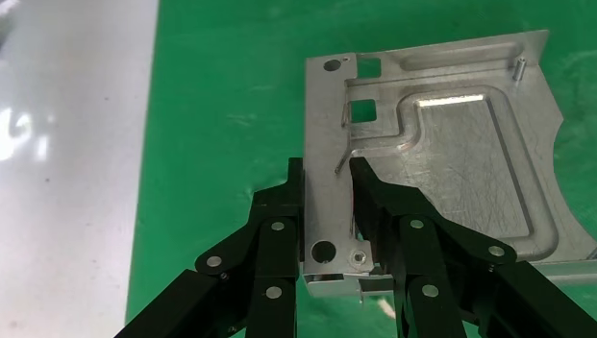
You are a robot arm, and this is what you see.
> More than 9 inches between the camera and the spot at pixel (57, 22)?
Yes.
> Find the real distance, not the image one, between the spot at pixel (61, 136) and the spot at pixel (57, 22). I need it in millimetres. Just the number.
95
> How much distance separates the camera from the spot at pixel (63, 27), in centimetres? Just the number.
32.5
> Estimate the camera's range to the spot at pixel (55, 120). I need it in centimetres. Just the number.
31.4
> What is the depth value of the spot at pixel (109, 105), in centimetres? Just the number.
30.1
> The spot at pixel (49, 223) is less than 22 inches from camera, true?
Yes.
